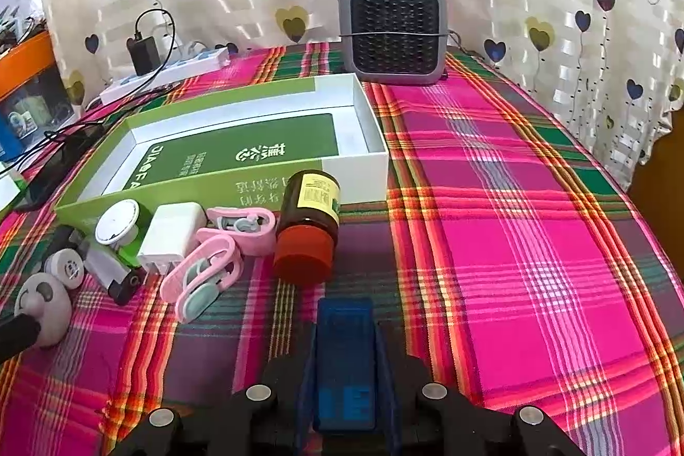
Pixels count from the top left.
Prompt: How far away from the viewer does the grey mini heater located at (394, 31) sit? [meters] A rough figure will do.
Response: ~0.28m

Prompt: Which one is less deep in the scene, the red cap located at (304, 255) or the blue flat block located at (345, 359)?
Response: the blue flat block

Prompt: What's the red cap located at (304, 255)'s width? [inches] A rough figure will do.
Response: ~1in

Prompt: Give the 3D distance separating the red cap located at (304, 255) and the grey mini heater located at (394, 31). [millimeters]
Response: ~279mm

